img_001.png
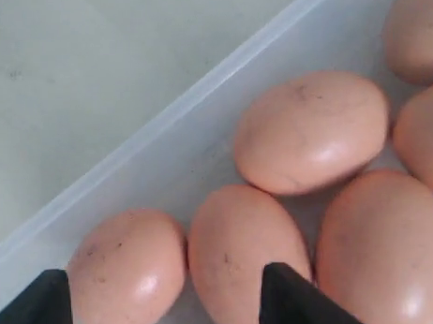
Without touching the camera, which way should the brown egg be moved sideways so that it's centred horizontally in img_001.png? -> left
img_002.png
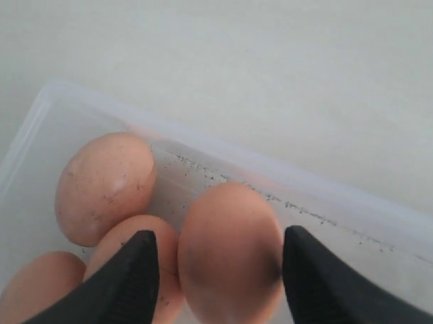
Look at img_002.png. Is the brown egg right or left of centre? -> left
